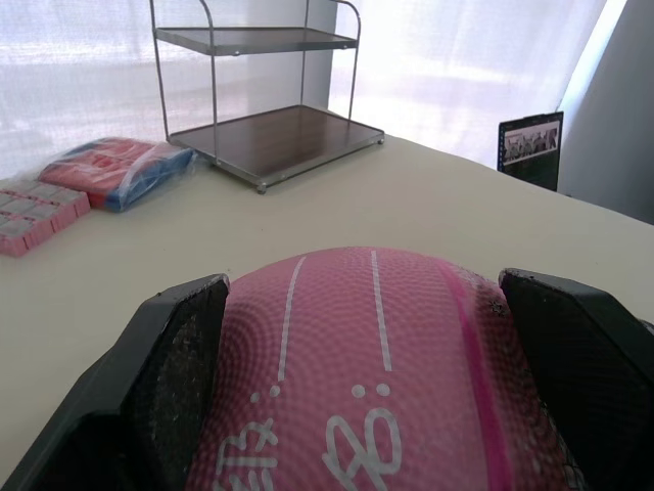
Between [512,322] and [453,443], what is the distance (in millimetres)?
39

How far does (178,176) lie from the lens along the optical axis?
19.97 inches

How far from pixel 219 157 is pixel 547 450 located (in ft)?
1.668

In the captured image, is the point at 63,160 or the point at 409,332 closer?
the point at 409,332

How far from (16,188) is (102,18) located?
30.9 cm

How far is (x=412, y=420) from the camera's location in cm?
7.0

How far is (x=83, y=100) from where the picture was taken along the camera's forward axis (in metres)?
0.595

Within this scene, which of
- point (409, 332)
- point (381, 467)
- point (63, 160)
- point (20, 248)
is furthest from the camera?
point (63, 160)

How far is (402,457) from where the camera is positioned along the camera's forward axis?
66 millimetres

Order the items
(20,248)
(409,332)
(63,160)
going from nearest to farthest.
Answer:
(409,332)
(20,248)
(63,160)

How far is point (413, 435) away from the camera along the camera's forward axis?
2.70 inches

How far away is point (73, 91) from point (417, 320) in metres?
0.667

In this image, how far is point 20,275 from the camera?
0.327 metres

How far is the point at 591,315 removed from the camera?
0.218ft

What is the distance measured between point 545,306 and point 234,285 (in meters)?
0.079

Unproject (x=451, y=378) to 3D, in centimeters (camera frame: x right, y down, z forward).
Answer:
(2.5, 2.6, 7.8)

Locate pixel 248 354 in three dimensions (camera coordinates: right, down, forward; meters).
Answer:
(-0.016, 0.024, 0.088)

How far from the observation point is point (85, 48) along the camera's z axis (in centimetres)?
57.2

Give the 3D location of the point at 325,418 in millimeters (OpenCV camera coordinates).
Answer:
(0, 31, 71)

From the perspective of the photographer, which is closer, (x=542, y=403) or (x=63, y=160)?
(x=542, y=403)

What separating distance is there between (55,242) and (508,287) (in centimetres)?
39.9

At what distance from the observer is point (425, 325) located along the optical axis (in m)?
0.088

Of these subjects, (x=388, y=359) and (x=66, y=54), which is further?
(x=66, y=54)
